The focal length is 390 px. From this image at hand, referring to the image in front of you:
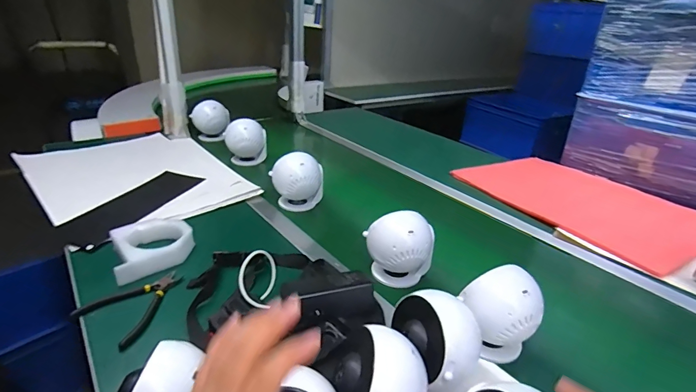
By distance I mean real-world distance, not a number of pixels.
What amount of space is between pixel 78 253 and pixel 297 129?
99.3 centimetres

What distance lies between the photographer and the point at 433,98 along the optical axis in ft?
8.339

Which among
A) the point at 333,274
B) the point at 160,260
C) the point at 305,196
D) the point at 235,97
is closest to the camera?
the point at 333,274

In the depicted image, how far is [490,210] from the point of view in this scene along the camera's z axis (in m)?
1.050

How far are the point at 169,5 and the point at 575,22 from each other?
7.451 feet

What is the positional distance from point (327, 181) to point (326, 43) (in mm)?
790

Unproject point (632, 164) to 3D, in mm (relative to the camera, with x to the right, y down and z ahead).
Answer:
(793, -87, 1090)

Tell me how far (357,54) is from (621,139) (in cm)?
159.8

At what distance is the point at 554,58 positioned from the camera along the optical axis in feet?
7.828

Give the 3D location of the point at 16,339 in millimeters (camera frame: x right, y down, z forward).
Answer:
(-916, 396, 1079)

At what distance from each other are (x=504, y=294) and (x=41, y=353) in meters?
1.291

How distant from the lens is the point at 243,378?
231mm

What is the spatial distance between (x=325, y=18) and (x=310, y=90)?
0.389 meters

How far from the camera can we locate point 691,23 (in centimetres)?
92.0

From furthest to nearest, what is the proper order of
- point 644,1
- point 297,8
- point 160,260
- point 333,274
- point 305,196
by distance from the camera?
1. point 297,8
2. point 644,1
3. point 305,196
4. point 160,260
5. point 333,274

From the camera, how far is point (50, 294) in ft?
4.377

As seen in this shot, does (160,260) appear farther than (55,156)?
No

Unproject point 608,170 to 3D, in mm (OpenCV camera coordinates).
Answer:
(758, -75, 1136)

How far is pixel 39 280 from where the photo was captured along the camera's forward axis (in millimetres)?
1338

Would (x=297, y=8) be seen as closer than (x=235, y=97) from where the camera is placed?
Yes

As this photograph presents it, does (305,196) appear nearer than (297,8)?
Yes

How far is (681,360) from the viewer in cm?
110.3

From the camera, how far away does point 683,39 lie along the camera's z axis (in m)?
0.941
